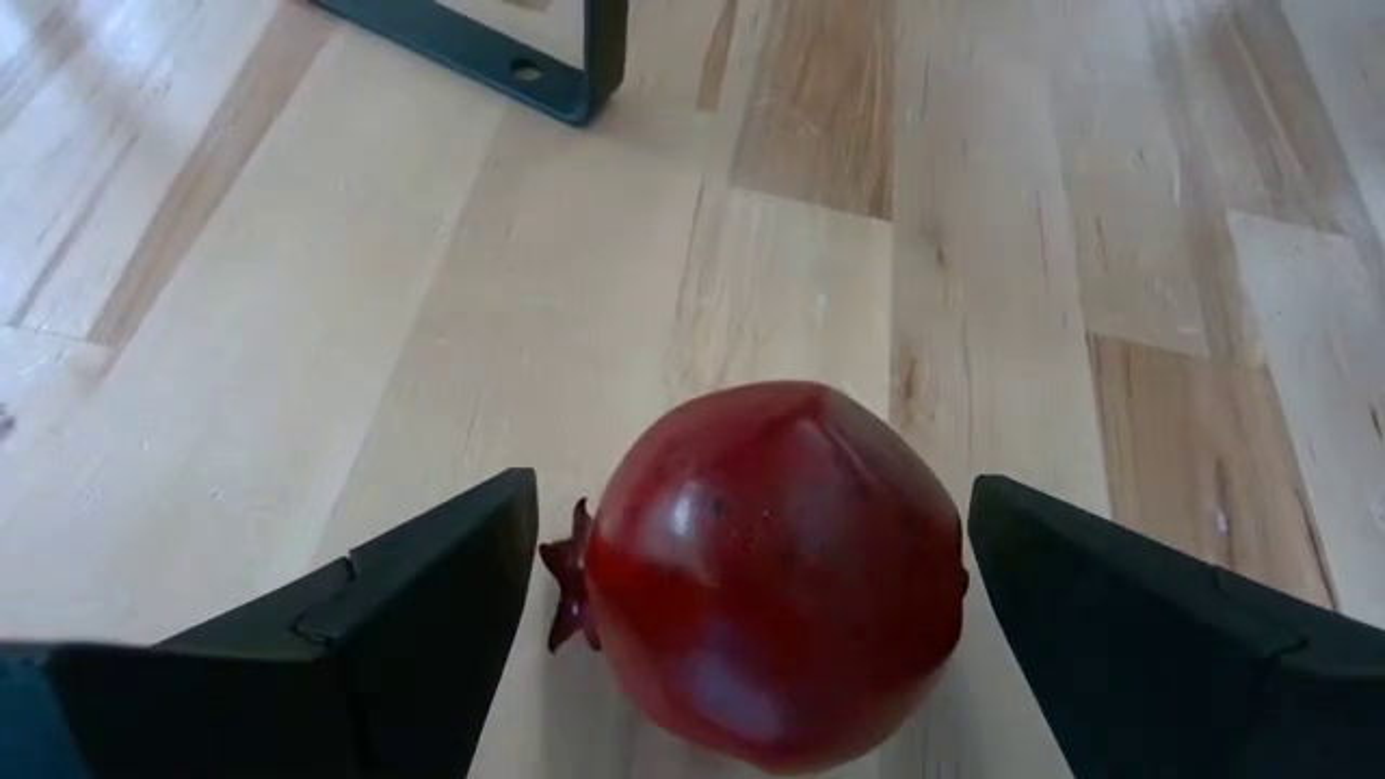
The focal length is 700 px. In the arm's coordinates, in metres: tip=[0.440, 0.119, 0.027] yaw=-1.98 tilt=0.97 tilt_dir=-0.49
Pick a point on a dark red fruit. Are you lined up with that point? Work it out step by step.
Dark red fruit: at (771, 574)
Where the gripper would land if lowered straight down: (761, 517)
Gap right in the picture ≈ -0.006 m
Gap up in the picture ≈ -0.020 m
Picture right, in the arm's axes = (cos(yaw), sin(yaw)) = (cos(-1.98), sin(-1.98)) = (-0.398, -0.917)
Picture up, in the arm's axes = (-sin(yaw), cos(yaw)) = (0.917, -0.398)
Move = gap right · picture right + gap up · picture up = -0.006 · (-0.398, -0.917) + (-0.020) · (0.917, -0.398) = (-0.016, 0.013) m
New position = tip + move = (0.440, 0.119) + (-0.016, 0.013) = (0.424, 0.132) m
Length of the move = √((-0.016)² + 0.013²) = 0.021 m
Lined up (within 0.02 m)? 0.021 ≥ 0.02, so no
